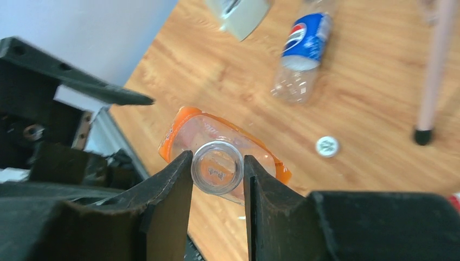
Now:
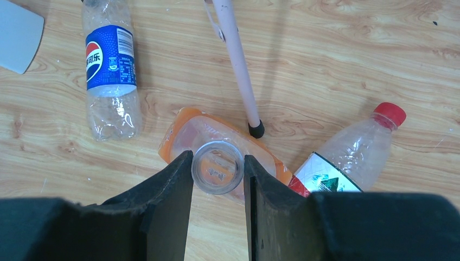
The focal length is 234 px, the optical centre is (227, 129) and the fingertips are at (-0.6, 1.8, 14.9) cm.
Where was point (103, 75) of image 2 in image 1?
[297, 49]
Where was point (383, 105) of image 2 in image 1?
out of view
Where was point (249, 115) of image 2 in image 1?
[419, 121]
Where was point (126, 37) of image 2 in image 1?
[327, 25]
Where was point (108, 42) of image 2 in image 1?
[312, 25]
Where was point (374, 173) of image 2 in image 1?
out of view
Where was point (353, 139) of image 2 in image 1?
out of view
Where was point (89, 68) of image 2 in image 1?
[288, 42]
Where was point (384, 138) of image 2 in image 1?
out of view
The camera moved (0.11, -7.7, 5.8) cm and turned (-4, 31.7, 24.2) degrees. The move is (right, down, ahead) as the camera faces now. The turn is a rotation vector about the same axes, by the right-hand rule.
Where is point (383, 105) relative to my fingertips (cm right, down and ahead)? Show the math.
In image 1: out of view, so can't triangulate
Estimated depth ≈ 27.0 cm
Right of the camera ≈ 18.2 cm
Down from the camera ≈ -2.8 cm
From the fingertips = (right, down, depth) − fingertips = (18.2, -2.8, 27.0) − (-0.6, 1.8, 14.9) = (18.8, -4.6, 12.1) cm
Between the fingers? no
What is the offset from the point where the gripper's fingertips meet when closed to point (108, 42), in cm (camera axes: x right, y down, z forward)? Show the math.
In image 1: (312, 25)
Lens distortion: small
Corrected for the turn = (312, 25) rotated by (4, -31.7, -24.2) degrees = (126, 5)
Disparity in y = 5 − 42 = -37 px
Pixels from centre = 5 − 129 = -124 px
Depth = (focal length × move down − pixels from centre × move ahead) ÷ disparity = (234 × (-7.7) − (-124) × 5.8) ÷ (-37) = (-1801.8 − (-719.2)) ÷ (-37) = -1082.6 ÷ (-37) = 29.3 cm
Right of the camera ≈ -15.2 cm
Down from the camera ≈ -10.9 cm
From the fingertips = (right, down, depth) − fingertips = (-15.2, -10.9, 29.3) − (-0.6, 1.8, 14.9) = (-14.6, -12.7, 14.4) cm
Between the fingers? no
